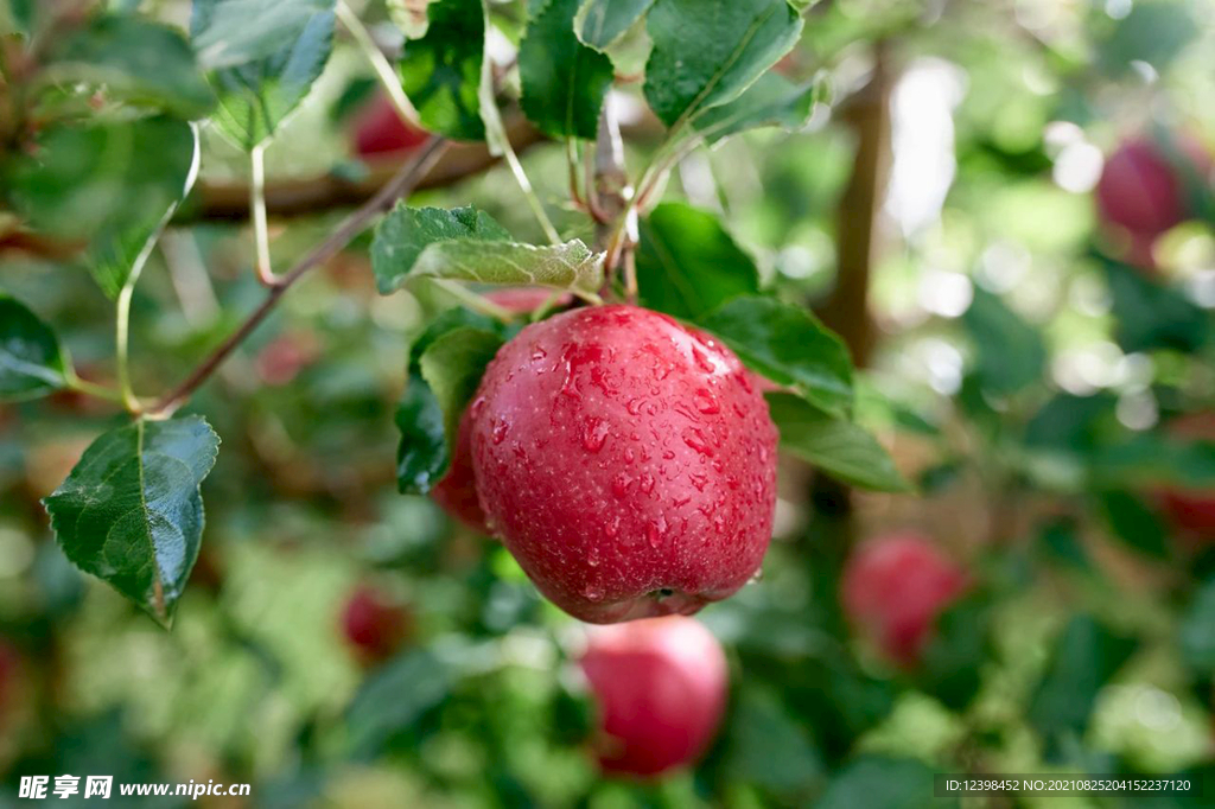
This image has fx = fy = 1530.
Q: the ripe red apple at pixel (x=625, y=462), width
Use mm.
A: approx. 78 mm
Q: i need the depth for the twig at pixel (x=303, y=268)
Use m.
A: approx. 0.400 m
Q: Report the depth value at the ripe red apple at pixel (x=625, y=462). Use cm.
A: approx. 35.3 cm
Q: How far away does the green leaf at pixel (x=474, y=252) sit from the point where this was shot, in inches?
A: approx. 12.9 in
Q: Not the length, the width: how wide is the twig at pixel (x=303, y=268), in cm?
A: approx. 0.3 cm
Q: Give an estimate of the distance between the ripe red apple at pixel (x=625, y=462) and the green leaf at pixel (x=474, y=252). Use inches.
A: approx. 2.4 in
